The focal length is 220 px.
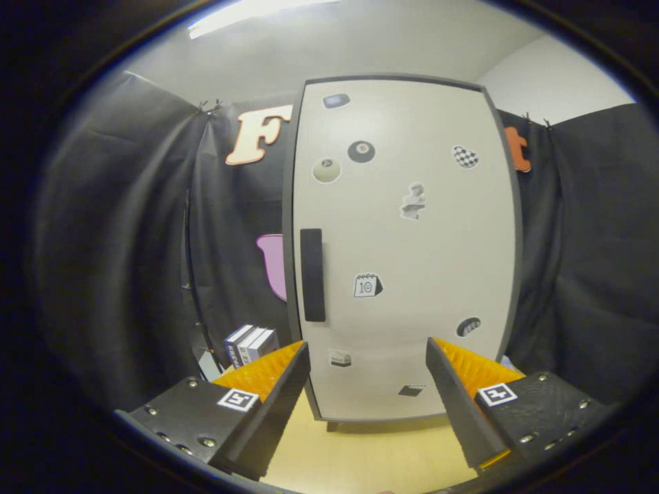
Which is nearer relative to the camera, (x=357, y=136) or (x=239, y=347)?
(x=357, y=136)

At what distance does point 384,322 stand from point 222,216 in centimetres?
84.5

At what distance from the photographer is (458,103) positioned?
0.292 metres

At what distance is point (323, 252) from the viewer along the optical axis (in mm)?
344

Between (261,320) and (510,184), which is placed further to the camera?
(261,320)

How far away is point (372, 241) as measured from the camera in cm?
33.0

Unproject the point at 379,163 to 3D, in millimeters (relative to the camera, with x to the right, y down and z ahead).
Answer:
(74, -150, 322)

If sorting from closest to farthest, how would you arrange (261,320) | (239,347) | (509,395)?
(509,395)
(239,347)
(261,320)

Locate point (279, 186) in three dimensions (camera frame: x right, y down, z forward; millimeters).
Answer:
(-213, -282, 878)

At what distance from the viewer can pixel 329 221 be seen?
13.40 inches

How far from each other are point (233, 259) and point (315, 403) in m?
0.720

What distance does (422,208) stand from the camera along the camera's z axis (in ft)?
1.030

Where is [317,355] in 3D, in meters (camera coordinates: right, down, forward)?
(-0.029, 0.219, 0.359)

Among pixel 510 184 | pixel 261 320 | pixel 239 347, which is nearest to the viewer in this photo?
pixel 510 184

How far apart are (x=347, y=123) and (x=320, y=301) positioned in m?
0.338

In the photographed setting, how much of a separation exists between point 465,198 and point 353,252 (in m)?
0.204

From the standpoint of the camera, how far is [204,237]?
2.929 feet

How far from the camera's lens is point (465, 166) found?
0.297m

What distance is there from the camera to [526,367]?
77.8 cm

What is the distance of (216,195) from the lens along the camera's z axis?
900 millimetres

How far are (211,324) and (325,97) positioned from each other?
1.065 m

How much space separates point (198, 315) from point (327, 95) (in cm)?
106.3

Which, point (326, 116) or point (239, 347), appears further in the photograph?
point (239, 347)
